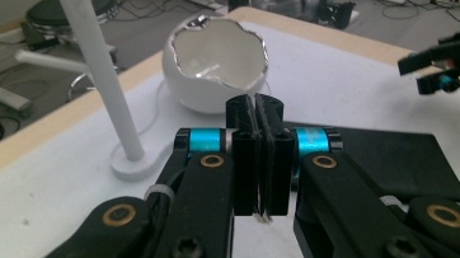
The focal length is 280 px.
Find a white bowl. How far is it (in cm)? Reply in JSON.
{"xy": [215, 59], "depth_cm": 38.9}
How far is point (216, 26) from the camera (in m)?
0.371
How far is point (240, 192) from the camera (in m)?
0.088
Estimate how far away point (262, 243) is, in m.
0.257
